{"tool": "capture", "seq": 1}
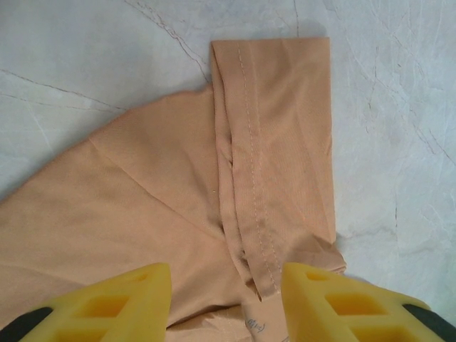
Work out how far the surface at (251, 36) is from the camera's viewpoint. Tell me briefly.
That's 136 mm.
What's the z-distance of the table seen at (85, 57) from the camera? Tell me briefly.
I'd estimate 116 mm.
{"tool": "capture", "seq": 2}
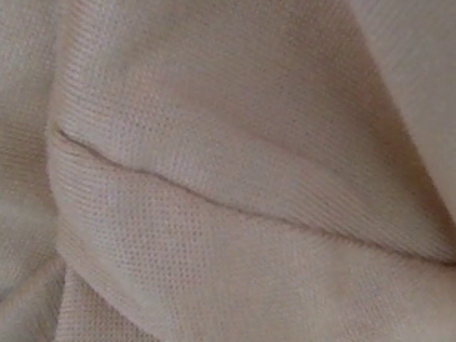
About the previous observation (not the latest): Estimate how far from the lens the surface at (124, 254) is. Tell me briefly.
Around 148 mm.
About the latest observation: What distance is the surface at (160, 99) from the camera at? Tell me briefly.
Roughly 65 mm from the viewpoint.
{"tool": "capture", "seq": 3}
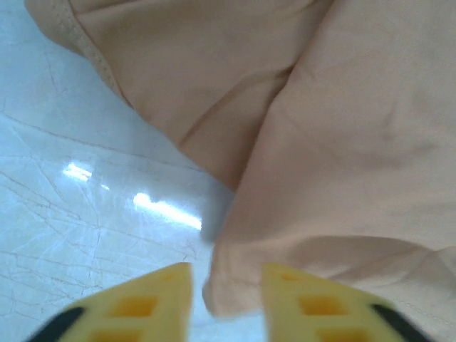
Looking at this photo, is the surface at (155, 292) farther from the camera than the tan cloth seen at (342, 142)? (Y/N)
N
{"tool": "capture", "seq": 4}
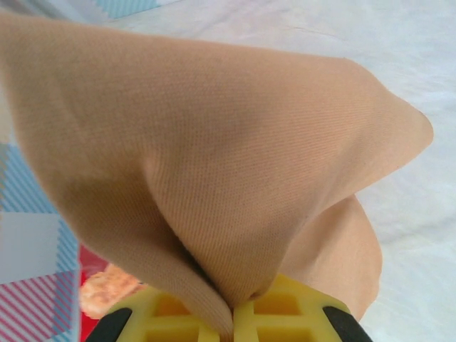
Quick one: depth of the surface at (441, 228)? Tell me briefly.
Maybe 269 mm.
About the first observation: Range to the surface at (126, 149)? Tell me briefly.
Close to 132 mm.
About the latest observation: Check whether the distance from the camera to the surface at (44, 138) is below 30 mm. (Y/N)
N
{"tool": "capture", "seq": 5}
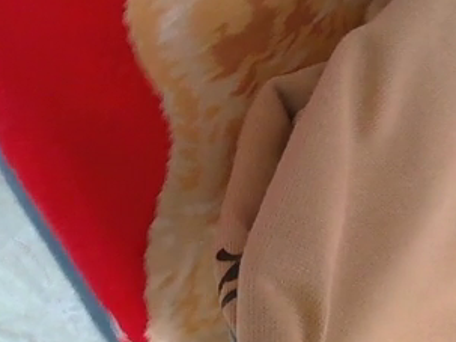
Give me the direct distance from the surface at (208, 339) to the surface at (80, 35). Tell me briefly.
Roughly 63 mm.
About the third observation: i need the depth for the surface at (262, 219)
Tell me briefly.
The surface at (262, 219) sits about 123 mm away.
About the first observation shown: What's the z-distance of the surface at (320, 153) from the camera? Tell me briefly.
169 mm or so.
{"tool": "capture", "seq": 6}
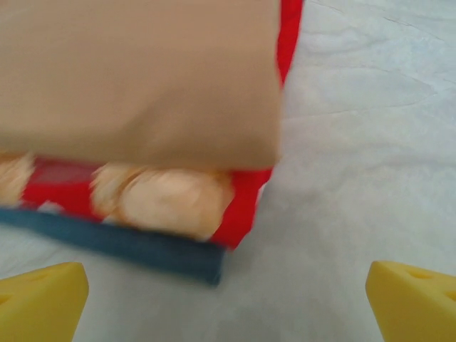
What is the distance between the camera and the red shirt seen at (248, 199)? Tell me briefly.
113 mm, roughly.
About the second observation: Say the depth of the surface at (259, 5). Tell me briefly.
The depth is 63 mm.
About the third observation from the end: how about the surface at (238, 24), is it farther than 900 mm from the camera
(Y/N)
N
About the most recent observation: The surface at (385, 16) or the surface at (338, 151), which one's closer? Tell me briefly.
The closer one is the surface at (338, 151).
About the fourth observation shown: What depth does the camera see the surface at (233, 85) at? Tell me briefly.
Roughly 67 mm from the viewpoint.
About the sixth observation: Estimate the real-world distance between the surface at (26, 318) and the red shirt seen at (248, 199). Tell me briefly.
Around 78 mm.
